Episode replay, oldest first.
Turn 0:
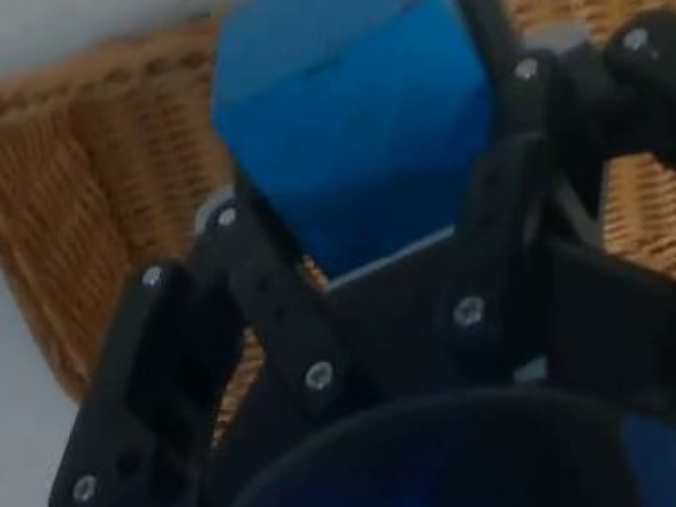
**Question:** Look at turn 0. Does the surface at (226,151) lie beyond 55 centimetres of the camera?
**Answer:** no

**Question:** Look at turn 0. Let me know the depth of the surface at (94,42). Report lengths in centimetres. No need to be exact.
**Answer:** 41 centimetres

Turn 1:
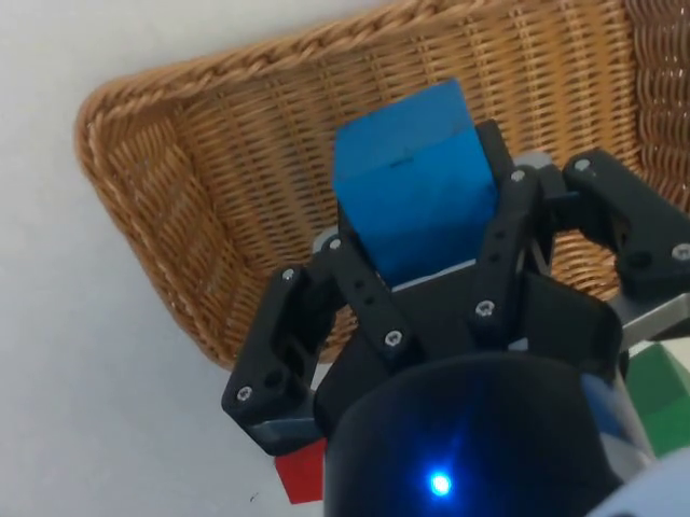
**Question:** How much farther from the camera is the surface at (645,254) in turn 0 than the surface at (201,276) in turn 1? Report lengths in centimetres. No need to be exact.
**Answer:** 11 centimetres

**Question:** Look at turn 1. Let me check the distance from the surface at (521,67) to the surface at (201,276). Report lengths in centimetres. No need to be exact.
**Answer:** 20 centimetres

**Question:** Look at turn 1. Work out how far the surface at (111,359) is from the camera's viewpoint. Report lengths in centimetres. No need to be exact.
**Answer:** 47 centimetres

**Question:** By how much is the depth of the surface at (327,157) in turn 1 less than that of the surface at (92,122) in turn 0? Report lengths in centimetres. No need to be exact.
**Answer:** 6 centimetres

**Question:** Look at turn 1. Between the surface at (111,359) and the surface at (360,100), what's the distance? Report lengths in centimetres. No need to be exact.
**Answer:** 26 centimetres

